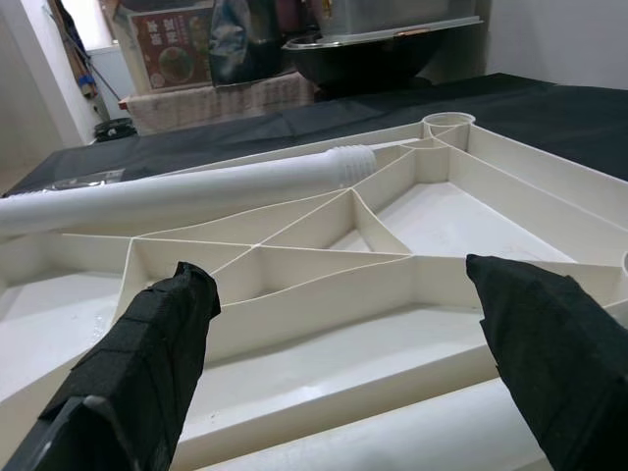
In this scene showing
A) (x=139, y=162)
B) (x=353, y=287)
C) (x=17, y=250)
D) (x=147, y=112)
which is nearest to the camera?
(x=353, y=287)

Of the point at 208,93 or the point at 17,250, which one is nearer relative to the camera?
the point at 17,250

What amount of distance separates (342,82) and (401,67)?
121mm

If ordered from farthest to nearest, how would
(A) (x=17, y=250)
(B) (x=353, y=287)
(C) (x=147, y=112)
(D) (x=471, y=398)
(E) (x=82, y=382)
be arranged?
1. (C) (x=147, y=112)
2. (A) (x=17, y=250)
3. (B) (x=353, y=287)
4. (D) (x=471, y=398)
5. (E) (x=82, y=382)

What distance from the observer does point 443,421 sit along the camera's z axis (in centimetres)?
13.3

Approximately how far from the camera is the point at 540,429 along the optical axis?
0.075 metres

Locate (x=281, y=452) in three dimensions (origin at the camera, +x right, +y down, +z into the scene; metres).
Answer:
(-0.013, 0.073, 0.130)

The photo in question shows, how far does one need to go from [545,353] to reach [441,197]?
0.277 meters

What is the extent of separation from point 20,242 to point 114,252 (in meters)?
0.075

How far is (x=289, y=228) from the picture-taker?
0.274 meters

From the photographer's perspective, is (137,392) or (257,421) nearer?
(137,392)

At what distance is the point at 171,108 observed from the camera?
3.312 ft

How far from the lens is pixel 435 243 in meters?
0.276

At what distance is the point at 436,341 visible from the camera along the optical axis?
195 millimetres

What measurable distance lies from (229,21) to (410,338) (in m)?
0.996

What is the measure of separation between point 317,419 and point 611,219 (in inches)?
9.30

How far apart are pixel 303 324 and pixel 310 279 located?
3.6cm

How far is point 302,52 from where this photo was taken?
2.636 feet

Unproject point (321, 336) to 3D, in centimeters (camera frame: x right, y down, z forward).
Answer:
(0.1, 5.5, 20.8)

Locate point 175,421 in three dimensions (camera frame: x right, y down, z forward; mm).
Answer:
(-28, 37, 76)

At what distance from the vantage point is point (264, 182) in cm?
31.4

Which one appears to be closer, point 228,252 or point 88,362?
point 88,362

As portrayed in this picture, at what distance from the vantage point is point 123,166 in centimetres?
52.0
